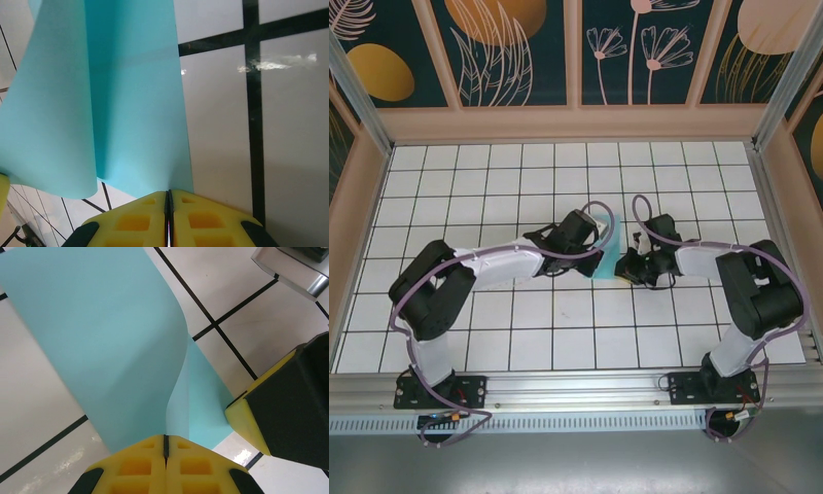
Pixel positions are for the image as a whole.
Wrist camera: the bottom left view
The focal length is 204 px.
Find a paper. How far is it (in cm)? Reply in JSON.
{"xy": [103, 339], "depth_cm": 14.6}
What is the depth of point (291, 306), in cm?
18.2
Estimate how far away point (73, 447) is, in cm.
13.1
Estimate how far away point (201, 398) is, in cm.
15.2
